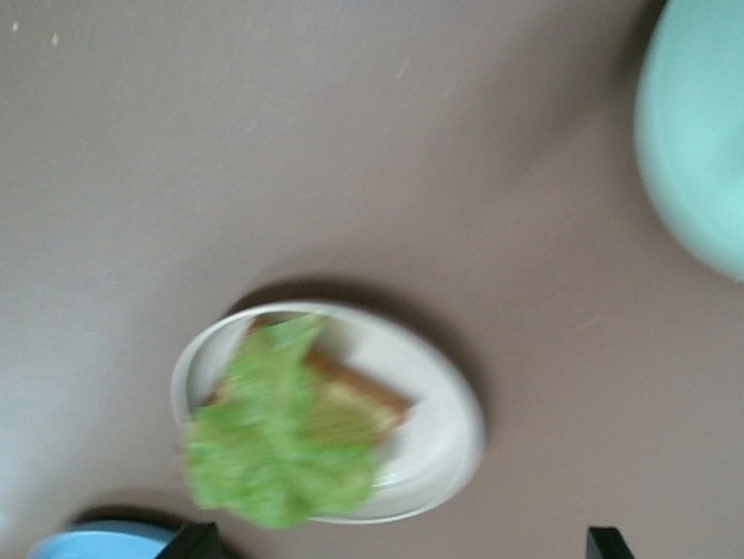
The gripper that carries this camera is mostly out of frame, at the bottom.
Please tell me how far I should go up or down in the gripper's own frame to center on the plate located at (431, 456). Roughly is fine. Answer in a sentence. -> Move 70 millimetres down.
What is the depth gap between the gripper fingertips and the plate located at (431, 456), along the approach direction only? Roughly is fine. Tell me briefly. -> Still 262 millimetres.
